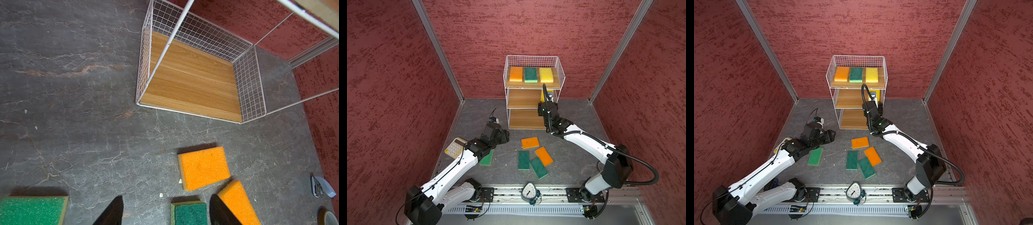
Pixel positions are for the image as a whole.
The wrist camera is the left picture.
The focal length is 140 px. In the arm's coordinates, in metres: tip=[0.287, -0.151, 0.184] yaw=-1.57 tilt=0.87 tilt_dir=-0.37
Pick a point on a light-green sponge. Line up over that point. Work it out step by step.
Light-green sponge: at (26, 221)
Spot straight below the gripper: (125, 186)
Error right in the picture ≈ -0.121 m
Error up in the picture ≈ -0.033 m
Picture right, in the arm's axes = (cos(yaw), sin(yaw)) = (cos(-1.57), sin(-1.57)) = (0.001, -1.000)
Picture up, in the arm's axes = (-sin(yaw), cos(yaw)) = (1.000, 0.001)
Move = error right * picture right + error up * picture up = -0.121 * (0.001, -1.000) + (-0.033) * (1.000, 0.001) = (-0.033, 0.121) m
New position = tip + move = (0.287, -0.151) + (-0.033, 0.121) = (0.254, -0.030) m
Distance to move = sqrt((-0.033)^2 + 0.121^2) = 0.125 m
Lined up before the move (within 0.02 m)? 0.125 >= 0.02, so no
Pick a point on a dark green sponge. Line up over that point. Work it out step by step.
Dark green sponge: at (190, 223)
Spot straight below the gripper: (125, 186)
Error right in the picture ≈ 0.117 m
Error up in the picture ≈ -0.063 m
Picture right, in the arm's axes = (cos(yaw), sin(yaw)) = (cos(-1.57), sin(-1.57)) = (0.001, -1.000)
Picture up, in the arm's axes = (-sin(yaw), cos(yaw)) = (1.000, 0.001)
Move = error right * picture right + error up * picture up = 0.117 * (0.001, -1.000) + (-0.063) * (1.000, 0.001) = (-0.063, -0.117) m
New position = tip + move = (0.287, -0.151) + (-0.063, -0.117) = (0.224, -0.268) m
Distance to move = sqrt((-0.063)^2 + (-0.117)^2) = 0.133 m
Lined up before the move (within 0.02 m)? 0.133 >= 0.02, so no
